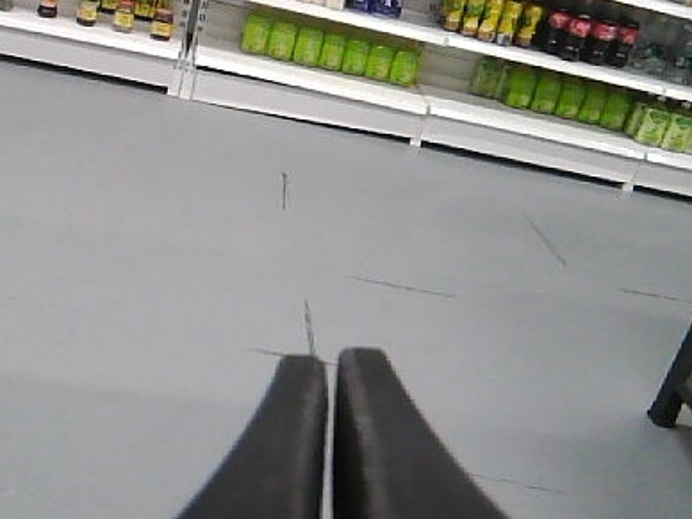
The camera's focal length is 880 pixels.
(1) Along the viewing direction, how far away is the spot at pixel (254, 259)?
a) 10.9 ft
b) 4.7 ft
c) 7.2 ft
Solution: c)
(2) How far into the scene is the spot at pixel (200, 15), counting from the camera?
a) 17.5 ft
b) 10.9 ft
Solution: b)
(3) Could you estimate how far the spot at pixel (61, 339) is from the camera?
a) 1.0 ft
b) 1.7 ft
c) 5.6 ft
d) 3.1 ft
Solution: c)
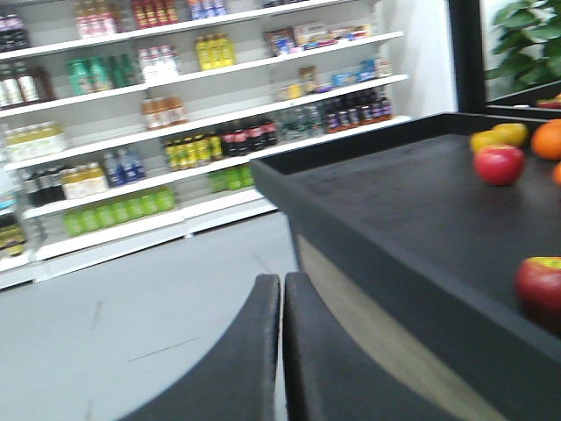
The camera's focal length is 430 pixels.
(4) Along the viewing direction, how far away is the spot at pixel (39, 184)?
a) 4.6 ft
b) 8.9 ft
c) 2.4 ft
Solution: b)
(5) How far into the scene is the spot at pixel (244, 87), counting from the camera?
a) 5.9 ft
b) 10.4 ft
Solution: b)
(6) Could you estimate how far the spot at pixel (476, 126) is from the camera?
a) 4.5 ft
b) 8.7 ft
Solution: a)
